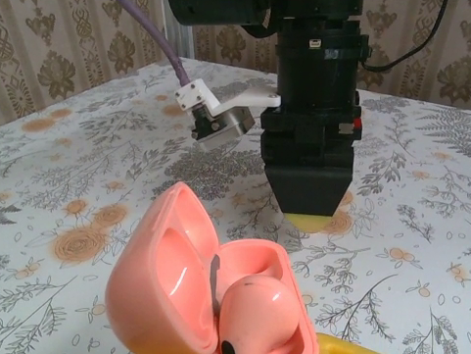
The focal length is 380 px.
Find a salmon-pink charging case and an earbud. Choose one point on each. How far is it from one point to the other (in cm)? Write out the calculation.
Salmon-pink charging case: at (161, 296), depth ≈ 5.5 cm
Earbud: at (259, 315), depth ≈ 6.6 cm
Offset in the image plane ≈ 1.5 cm
Depth offset = 6.6 - 5.5 = 1.1 cm
Total distance = sqrt(offset in the image plane^2 + depth offset^2) = sqrt(1.5^2 + 1.1^2) = 1.9 cm
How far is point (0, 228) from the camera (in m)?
0.34
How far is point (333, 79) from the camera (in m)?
0.25
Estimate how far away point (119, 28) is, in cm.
67.1
